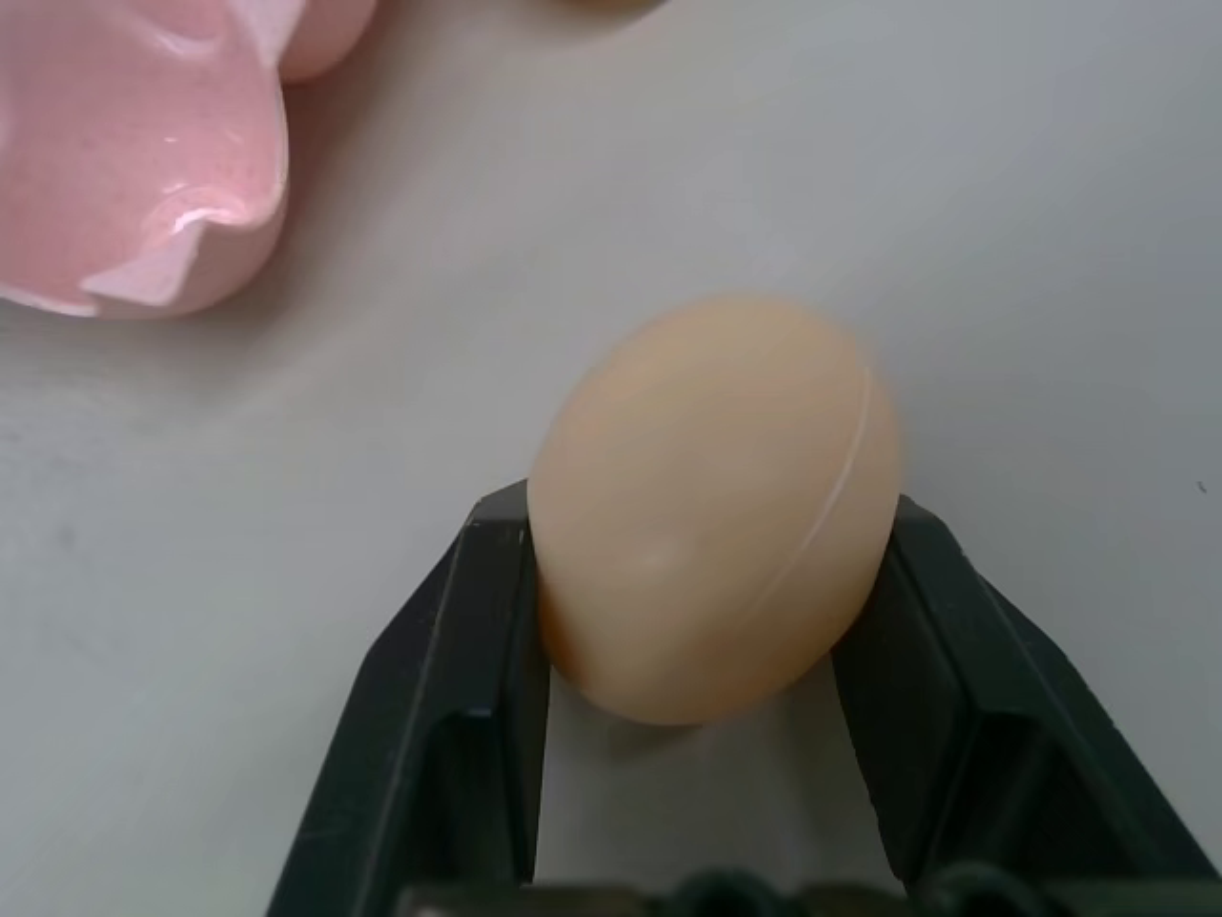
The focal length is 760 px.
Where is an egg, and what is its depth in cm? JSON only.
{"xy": [715, 482], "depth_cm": 6.8}
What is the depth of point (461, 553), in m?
0.074
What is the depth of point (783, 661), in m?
0.071
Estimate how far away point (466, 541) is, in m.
0.076
